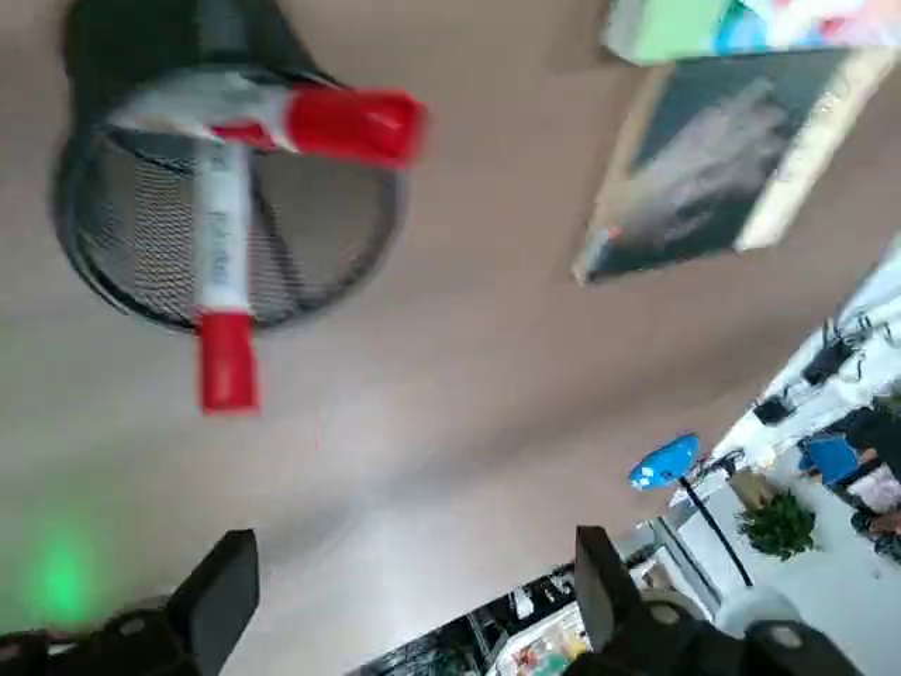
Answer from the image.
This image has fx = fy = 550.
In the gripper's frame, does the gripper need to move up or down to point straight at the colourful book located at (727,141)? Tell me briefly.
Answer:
It's up in the gripper's frame.
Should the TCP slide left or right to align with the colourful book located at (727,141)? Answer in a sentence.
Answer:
To bring the tool in line with the colourful book located at (727,141), nudge it right.
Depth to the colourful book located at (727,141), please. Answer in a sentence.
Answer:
In this image, the depth of the colourful book located at (727,141) is roughly 14.1 inches.
